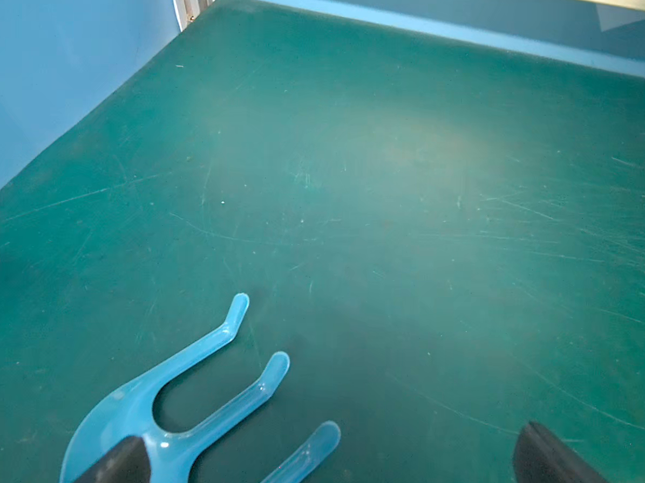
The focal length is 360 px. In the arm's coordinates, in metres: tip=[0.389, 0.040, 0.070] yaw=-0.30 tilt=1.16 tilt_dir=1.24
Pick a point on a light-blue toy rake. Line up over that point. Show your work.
Light-blue toy rake: pixel (167, 448)
Spot straight below the gripper: (313, 481)
Gap right in the image ≈ -0.055 m
Gap up in the image ≈ 0.009 m
Image right, in the arm's axes = (cos(yaw), sin(yaw)) = (cos(-0.30), sin(-0.30)) = (0.955, -0.296)
Image up, in the arm's axes = (-sin(yaw), cos(yaw)) = (0.296, 0.955)
Move = gap right × image right + gap up × image up = -0.055 × (0.955, -0.296) + 0.009 × (0.296, 0.955) = (-0.050, 0.025) m
Goal = tip + move = (0.389, 0.040) + (-0.050, 0.025) = (0.339, 0.065) m
Distance to move = √((-0.050)² + 0.025²) = 0.056 m
Lined up to begin with (within 0.02 m)? 0.056 ≥ 0.02, so no
